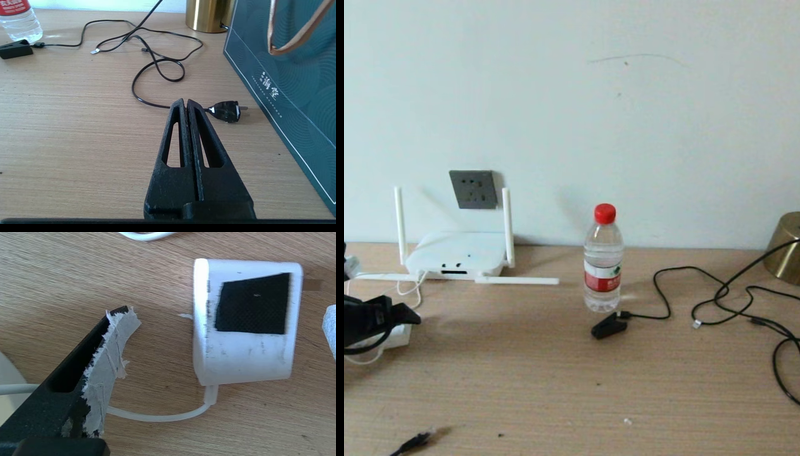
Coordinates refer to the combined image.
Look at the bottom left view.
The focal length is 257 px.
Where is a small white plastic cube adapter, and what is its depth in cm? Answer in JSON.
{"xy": [246, 326], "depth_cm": 11.9}
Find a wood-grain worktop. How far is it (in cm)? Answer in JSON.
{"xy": [32, 262], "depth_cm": 12.3}
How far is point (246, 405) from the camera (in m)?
0.162
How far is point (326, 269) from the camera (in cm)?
15.1
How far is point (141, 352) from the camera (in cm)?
14.2
